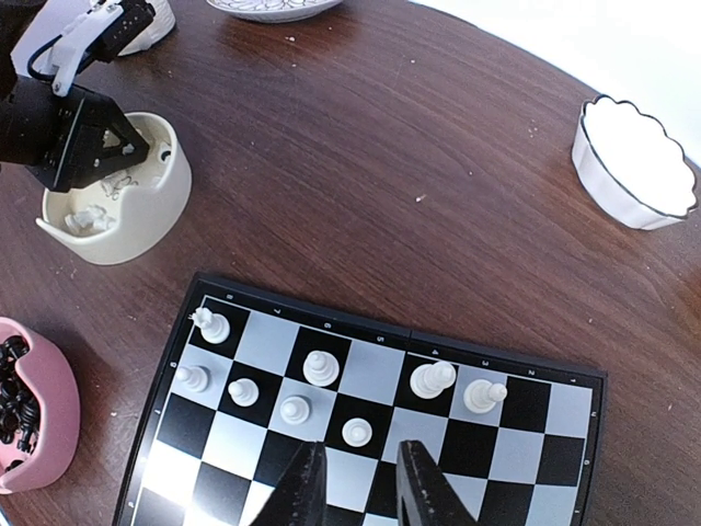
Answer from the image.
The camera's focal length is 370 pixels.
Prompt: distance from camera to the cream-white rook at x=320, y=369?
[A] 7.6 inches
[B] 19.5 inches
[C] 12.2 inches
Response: A

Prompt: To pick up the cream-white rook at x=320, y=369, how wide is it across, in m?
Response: 0.019 metres

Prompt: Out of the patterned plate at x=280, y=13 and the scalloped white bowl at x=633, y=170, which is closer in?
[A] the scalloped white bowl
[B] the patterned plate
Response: A

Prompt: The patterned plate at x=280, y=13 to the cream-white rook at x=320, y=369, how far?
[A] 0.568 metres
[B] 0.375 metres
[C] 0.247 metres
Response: B

